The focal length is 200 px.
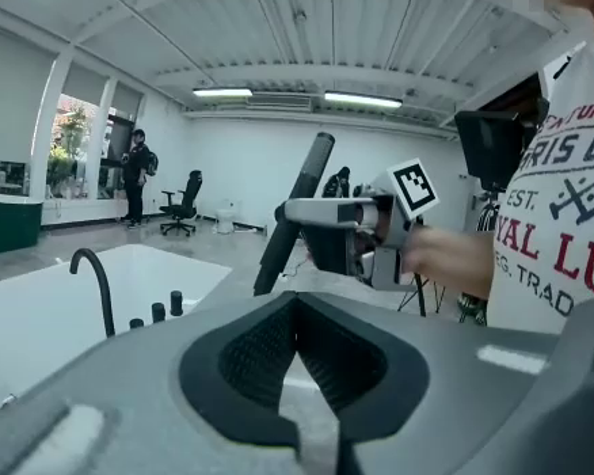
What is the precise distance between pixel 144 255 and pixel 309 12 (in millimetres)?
2655

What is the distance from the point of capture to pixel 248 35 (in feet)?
5.645

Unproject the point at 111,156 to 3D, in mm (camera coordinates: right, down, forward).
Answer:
(-3443, -1324, 2758)

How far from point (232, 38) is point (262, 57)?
0.548 meters

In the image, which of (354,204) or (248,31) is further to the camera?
(248,31)

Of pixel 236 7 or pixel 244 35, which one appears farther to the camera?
pixel 244 35

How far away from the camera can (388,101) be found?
7.990 feet

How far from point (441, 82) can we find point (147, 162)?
193.58 inches

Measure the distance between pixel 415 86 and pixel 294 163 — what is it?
8.868 feet

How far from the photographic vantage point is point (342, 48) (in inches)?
71.85

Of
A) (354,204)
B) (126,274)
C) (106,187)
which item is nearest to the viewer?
(354,204)

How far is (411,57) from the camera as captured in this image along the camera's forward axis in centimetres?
173.0

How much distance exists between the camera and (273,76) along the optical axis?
8.038 ft

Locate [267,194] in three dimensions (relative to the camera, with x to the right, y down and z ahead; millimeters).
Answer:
(-642, -928, 4372)

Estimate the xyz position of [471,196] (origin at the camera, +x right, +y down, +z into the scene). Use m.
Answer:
(3.991, -0.758, 3.811)

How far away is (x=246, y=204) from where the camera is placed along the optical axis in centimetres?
449.1

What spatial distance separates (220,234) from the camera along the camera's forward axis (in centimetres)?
394.1

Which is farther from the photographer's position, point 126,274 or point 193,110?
point 193,110

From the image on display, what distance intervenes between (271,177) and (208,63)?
2.559 meters

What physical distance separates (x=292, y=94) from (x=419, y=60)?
82.12 inches

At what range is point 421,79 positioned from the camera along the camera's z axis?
2058mm

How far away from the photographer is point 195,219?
465.5 cm

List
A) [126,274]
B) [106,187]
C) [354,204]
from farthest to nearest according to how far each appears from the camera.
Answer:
[106,187] > [126,274] > [354,204]
